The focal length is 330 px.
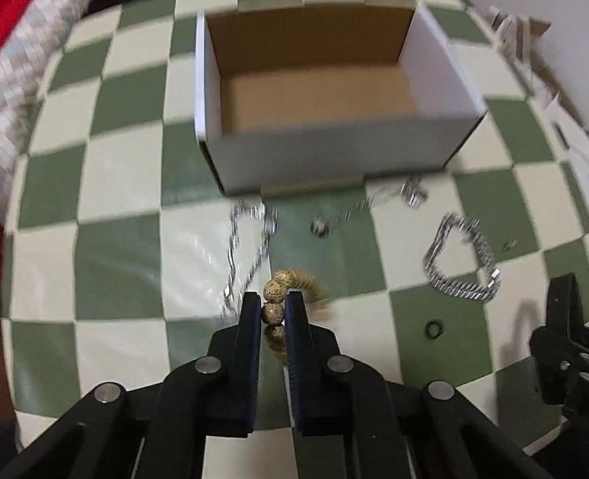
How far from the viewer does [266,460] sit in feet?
0.59

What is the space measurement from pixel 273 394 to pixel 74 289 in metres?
0.17

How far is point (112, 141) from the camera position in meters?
0.24

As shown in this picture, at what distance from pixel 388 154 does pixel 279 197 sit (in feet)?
0.27

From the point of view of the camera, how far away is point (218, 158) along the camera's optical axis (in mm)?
186

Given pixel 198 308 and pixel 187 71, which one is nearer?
pixel 198 308

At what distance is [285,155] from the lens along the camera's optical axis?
0.634ft

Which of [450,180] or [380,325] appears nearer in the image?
[380,325]

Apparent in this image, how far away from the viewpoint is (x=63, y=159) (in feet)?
0.78

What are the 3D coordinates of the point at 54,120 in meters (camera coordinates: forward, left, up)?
(0.249, 0.243, 0.118)

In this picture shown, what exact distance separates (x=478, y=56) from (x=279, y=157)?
28.9 centimetres

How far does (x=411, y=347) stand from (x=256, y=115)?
21.1cm

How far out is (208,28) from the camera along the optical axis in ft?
0.68

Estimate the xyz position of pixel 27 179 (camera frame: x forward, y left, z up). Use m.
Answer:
(0.230, 0.253, 0.052)

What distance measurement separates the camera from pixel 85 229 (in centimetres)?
22.0

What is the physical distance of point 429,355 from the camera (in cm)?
20.4

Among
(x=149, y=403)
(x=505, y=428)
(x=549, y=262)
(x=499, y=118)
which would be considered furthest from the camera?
(x=499, y=118)

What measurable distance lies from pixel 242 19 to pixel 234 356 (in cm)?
23.6

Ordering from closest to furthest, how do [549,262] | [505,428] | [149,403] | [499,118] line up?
[149,403], [505,428], [549,262], [499,118]

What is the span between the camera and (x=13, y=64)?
0.26m

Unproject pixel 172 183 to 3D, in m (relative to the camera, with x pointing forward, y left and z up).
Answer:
(0.233, 0.092, 0.042)

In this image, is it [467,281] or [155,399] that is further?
[467,281]

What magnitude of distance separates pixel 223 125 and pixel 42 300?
0.21m
